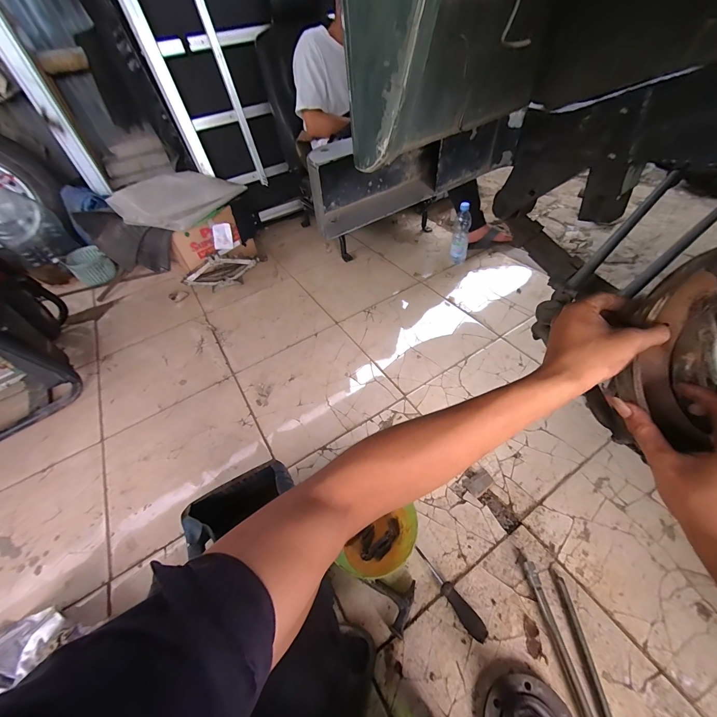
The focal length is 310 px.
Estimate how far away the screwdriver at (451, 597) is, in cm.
58.4
